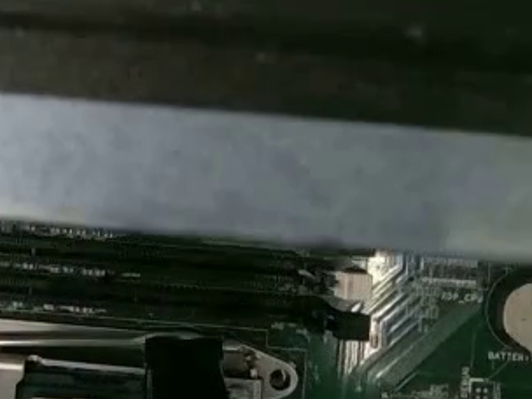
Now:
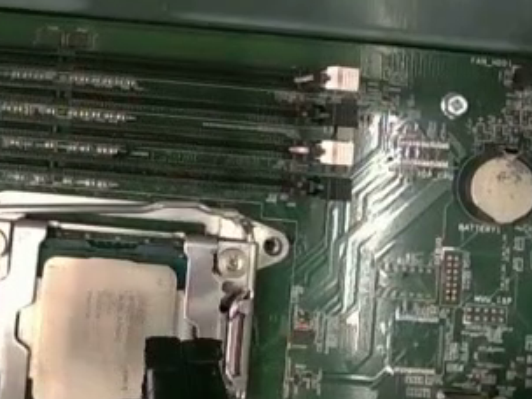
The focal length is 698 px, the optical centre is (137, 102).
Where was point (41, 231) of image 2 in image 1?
[19, 368]
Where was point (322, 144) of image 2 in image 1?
[336, 274]
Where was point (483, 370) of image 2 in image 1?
out of view
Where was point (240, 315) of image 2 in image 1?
out of view
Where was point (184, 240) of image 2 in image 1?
hidden
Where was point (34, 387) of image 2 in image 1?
out of view
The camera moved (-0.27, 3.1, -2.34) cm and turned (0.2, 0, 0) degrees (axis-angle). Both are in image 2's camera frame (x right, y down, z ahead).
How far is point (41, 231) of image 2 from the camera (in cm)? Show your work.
Match in image 1: (19, 368)
Lens distortion: small
Without the rotation = (19, 368) rotated by (-0.2, 0, 0) degrees = (19, 371)
Shift in y = 371 − 231 = 140 px
Pixels from centre = 371 − 102 = 269 px
Depth = (focal length × move down − pixels from centre × move ahead) / shift = (698 × 3.1 − 269 × (-2.34)) / 140 = (2163.8 − (-629.46)) / 140 = 2793.26 / 140 = 20.0 cm
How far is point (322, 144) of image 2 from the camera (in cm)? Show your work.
Match in image 1: (336, 274)
Lens distortion: small
Without the rotation = (336, 274) rotated by (-0.2, 0, 0) degrees = (336, 277)
Shift in y = 277 − 144 = 133 px
Pixels from centre = 277 − 102 = 175 px
Depth = (focal length × move down − pixels from centre × move ahead) / shift = (698 × 3.1 − 175 × (-2.34)) / 133 = (2163.8 − (-409.5)) / 133 = 2573.3 / 133 = 19.3 cm
